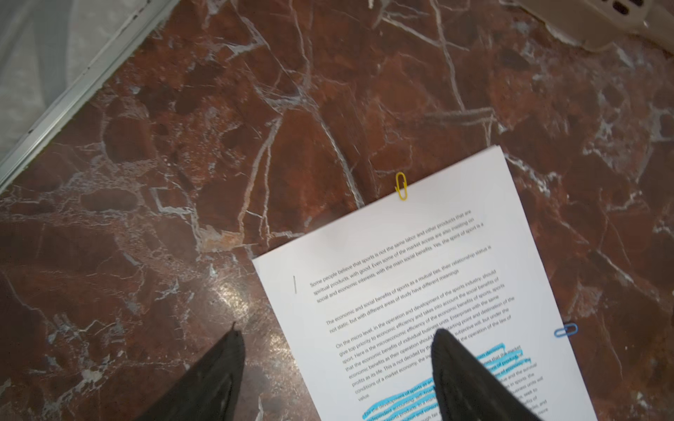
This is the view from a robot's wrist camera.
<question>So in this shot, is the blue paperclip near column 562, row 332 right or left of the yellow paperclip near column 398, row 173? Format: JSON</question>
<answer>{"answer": "right"}</answer>
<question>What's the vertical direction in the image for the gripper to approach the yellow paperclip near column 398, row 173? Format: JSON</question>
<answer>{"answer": "up"}</answer>
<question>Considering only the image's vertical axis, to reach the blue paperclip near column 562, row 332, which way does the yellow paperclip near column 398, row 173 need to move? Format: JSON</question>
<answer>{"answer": "down"}</answer>
